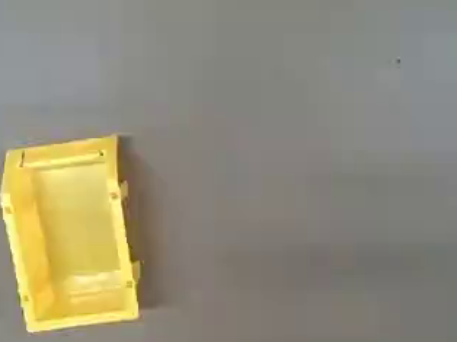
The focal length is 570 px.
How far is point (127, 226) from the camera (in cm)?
61.9
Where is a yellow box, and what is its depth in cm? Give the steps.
Pixel: (63, 194)
Opposite edges: (55, 144), (84, 325)
Span in pixels = √((84 − 55)² + (325 − 144)²) = 183 px
Real span ≈ 18.8 cm
Depth = focal length × real span / span in pixels = 570 × 18.8 / 183 = 58.6 cm
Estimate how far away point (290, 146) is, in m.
0.607
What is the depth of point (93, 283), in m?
0.625
